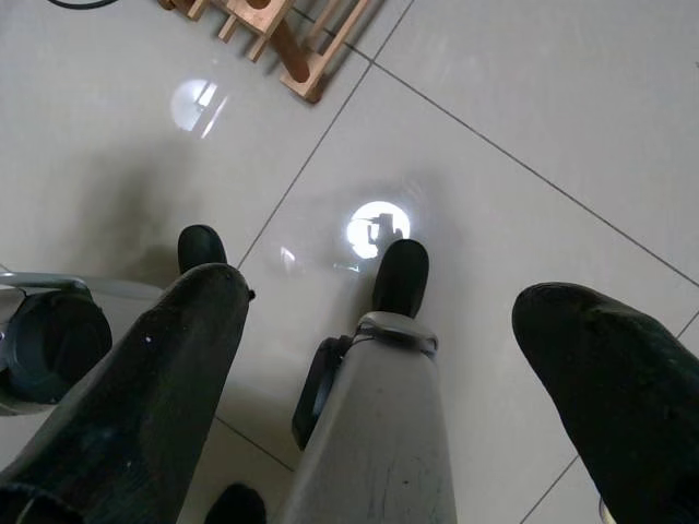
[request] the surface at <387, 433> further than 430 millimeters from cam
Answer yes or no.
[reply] no
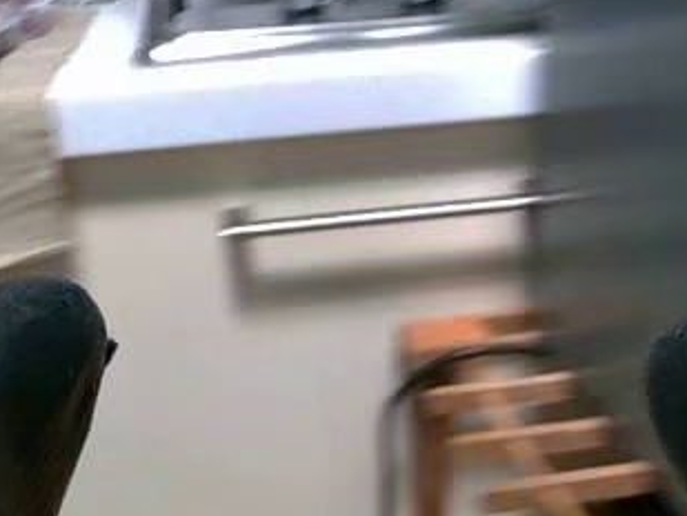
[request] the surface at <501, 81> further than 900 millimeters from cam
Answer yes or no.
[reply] no
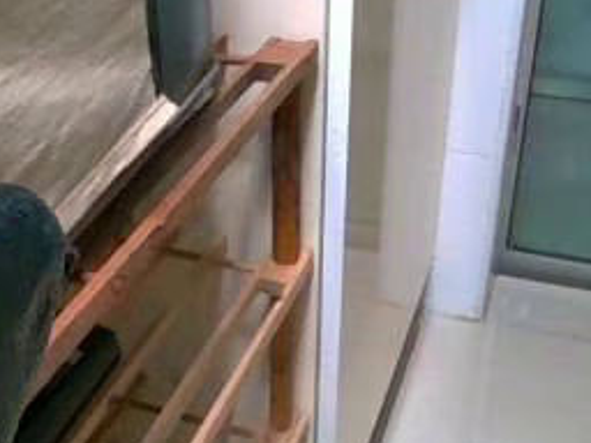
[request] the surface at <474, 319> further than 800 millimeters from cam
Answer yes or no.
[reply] yes
